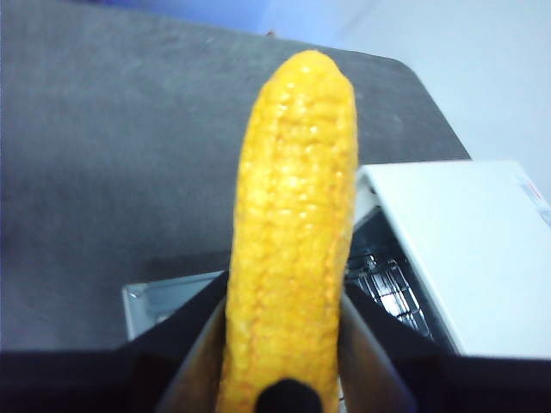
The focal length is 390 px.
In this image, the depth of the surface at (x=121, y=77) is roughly 51.4 centimeters.
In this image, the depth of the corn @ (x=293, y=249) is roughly 9.4 centimeters.
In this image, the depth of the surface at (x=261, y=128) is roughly 9.7 centimeters.
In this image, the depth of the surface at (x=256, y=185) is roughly 9.5 centimeters.
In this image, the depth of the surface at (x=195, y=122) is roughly 52.6 centimeters.
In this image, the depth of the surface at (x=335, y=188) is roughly 9.6 centimeters.
